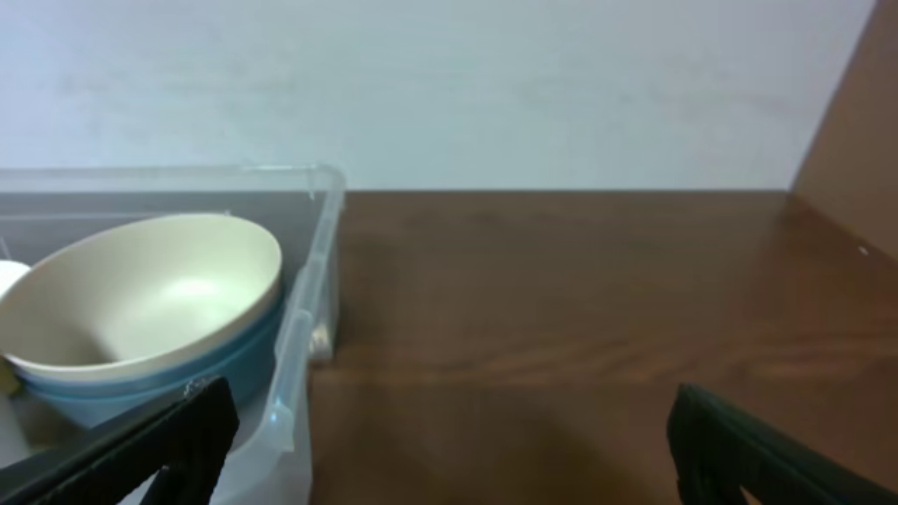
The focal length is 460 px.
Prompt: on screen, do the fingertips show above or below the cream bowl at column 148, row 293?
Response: below

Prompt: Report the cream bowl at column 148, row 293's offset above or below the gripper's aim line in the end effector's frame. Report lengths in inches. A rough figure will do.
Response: down: 4

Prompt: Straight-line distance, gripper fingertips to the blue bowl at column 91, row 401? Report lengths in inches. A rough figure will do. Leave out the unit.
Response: 9

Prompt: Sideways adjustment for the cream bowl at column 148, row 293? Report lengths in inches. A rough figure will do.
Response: left: 9

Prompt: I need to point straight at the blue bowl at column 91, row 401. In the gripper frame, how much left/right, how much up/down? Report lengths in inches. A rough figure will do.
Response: left: 7, down: 4

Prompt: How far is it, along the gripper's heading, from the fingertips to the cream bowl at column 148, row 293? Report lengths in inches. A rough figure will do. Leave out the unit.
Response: 9

